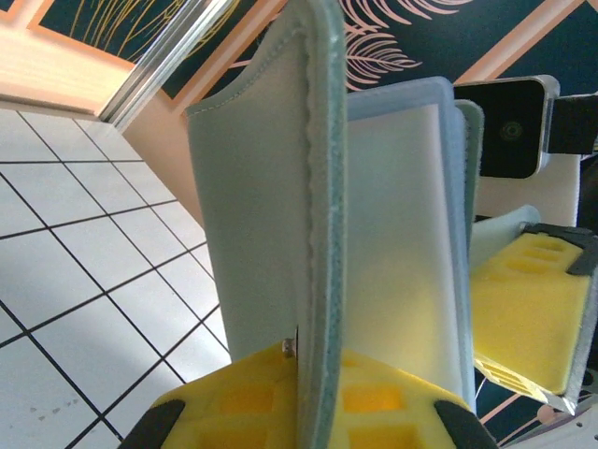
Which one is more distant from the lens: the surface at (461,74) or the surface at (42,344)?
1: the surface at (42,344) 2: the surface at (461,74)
2
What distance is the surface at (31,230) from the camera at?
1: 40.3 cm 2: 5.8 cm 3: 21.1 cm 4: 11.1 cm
1
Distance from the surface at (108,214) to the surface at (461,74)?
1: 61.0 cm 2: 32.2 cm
1
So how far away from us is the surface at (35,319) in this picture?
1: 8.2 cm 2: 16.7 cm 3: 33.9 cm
3
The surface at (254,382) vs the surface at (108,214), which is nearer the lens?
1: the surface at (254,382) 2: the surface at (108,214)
1
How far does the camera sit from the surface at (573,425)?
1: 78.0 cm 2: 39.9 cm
2
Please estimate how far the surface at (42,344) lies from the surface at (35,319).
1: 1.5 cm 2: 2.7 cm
2
